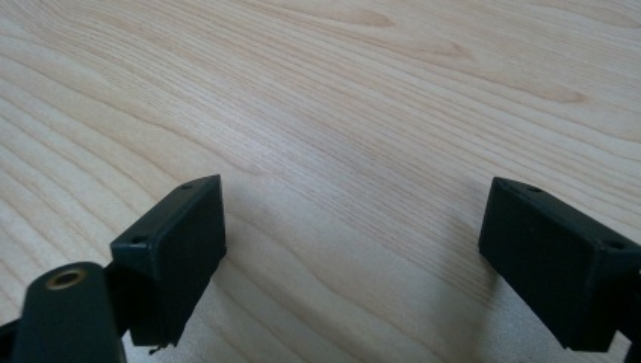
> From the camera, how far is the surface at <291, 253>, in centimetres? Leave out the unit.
10
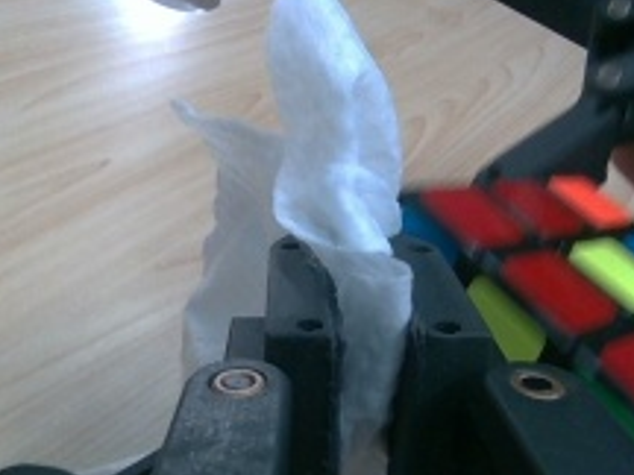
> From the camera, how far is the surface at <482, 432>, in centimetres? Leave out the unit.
7
